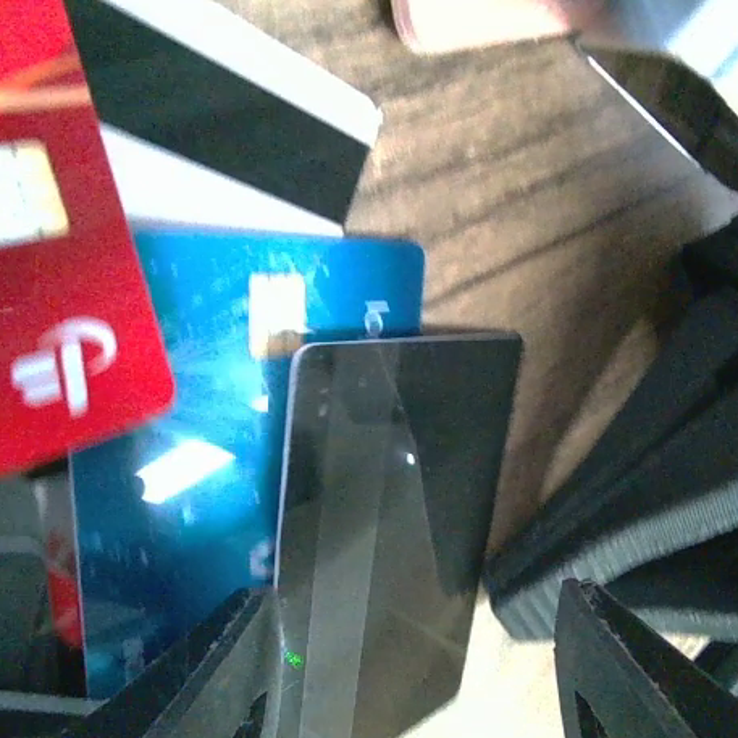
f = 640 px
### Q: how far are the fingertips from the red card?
6.4 centimeters

